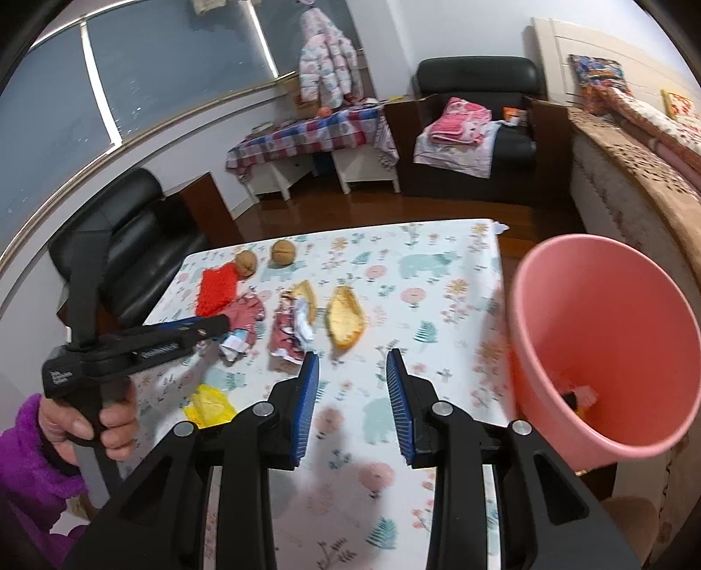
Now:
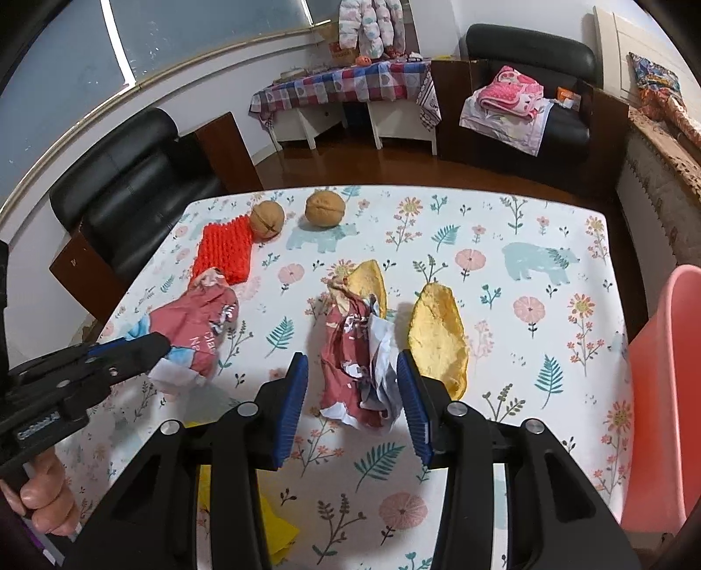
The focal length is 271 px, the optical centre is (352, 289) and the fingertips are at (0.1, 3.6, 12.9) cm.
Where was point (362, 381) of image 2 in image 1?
[294, 336]
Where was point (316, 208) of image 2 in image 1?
[276, 252]
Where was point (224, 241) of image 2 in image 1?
[218, 280]
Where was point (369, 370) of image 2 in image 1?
[297, 328]
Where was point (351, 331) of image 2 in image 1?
[289, 313]
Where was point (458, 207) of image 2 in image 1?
[371, 239]
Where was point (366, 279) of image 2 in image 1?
[303, 291]
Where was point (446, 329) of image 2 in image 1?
[352, 312]
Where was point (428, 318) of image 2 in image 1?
[340, 307]
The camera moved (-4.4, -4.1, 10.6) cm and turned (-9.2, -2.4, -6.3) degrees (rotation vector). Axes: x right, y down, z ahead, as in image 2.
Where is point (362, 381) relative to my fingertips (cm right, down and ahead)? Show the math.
Match in image 1: (294, 336)
Lens distortion: small
Corrected for the turn = (294, 336) rotated by (9.2, 2.4, 6.3) degrees = (304, 286)
Shift in y = 286 - 381 = -95 px
Pixels from centre = 286 - 289 = -3 px
Depth = (focal length * move down - pixels from centre * move ahead) / shift = (271 * (-4.1) - (-3) * 10.6) / (-95) = (-1111.1 - (-31.8)) / (-95) = -1079.3 / (-95) = 11.4 cm
Right of the camera ≈ 0.5 cm
Down from the camera ≈ 4.0 cm
Offset = (right, down, depth) - fingertips = (0.5, 4.0, 11.4) - (0.1, 3.6, 12.9) = (0.4, 0.4, -1.5) cm
Between the fingers? yes
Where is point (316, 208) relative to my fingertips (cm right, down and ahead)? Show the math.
Match in image 1: (276, 252)
Lens distortion: too large to triangulate
Estimated depth ≈ 22.2 cm
Right of the camera ≈ -3.0 cm
Down from the camera ≈ -6.9 cm
Offset = (right, down, depth) - fingertips = (-3.0, -6.9, 22.2) - (0.1, 3.6, 12.9) = (-3.1, -10.5, 9.3) cm
Between the fingers? no
